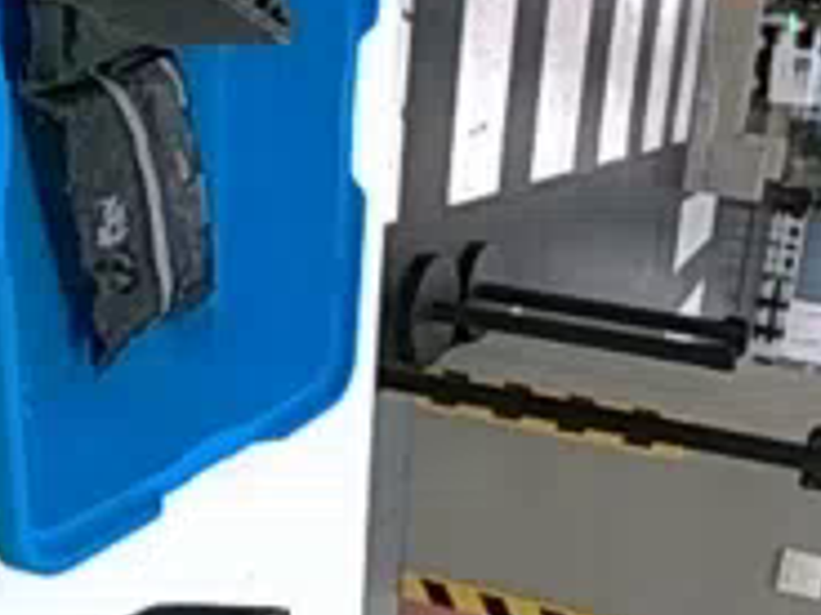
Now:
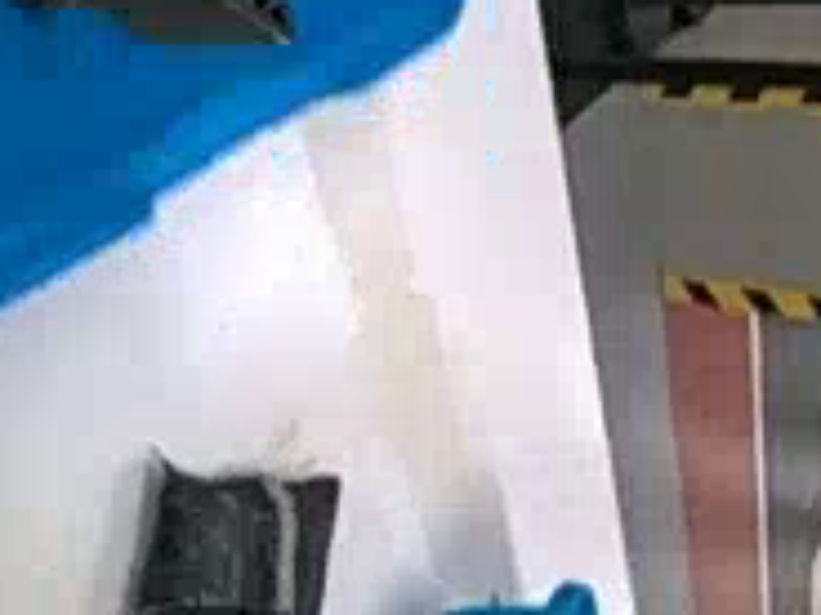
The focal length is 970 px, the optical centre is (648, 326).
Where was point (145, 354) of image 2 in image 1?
[57, 600]
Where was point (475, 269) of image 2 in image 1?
[286, 558]
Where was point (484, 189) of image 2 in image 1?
[306, 496]
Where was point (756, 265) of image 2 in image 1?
[496, 572]
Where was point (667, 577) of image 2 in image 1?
out of view
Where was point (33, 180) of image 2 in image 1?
[89, 484]
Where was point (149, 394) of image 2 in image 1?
out of view
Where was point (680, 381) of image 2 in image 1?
out of view
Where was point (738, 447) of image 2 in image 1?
out of view
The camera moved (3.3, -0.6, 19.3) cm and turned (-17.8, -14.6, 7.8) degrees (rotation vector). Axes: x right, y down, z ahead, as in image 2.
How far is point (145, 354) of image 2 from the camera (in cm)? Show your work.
Same point in image 1: (57, 600)
Lens distortion: small
Corrected for the turn = (57, 600) rotated by (17.8, 14.6, -7.8) degrees = (390, 330)
Disparity in x = 390 - 145 = 245 px
Pixels from centre = 390 - 648 = -258 px
Depth = (focal length · move right - pixels from centre · move ahead) / disparity = (970 · 3.3 - (-258) · 19.3) / 245 = (3201 - (-4979.4)) / 245 = 8180.4 / 245 = 33.4 cm
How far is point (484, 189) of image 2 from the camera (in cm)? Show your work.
Same point in image 1: (306, 496)
Lens distortion: small
Corrected for the turn = (306, 496) rotated by (17.8, 14.6, -7.8) degrees = (574, 216)
Disparity in x = 574 - 484 = 90 px
Pixels from centre = 574 - 648 = -74 px
Depth = (focal length · move right - pixels from centre · move ahead) / disparity = (970 · 3.3 - (-74) · 19.3) / 90 = (3201 - (-1428.2)) / 90 = 4629.2 / 90 = 51.4 cm
